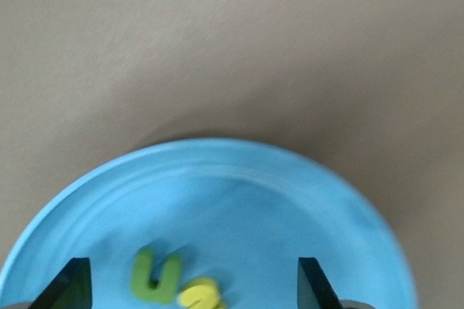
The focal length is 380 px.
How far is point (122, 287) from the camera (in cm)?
18.7
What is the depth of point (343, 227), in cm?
18.1
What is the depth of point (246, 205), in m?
0.186
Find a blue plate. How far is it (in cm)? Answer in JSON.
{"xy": [242, 208], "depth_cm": 18.6}
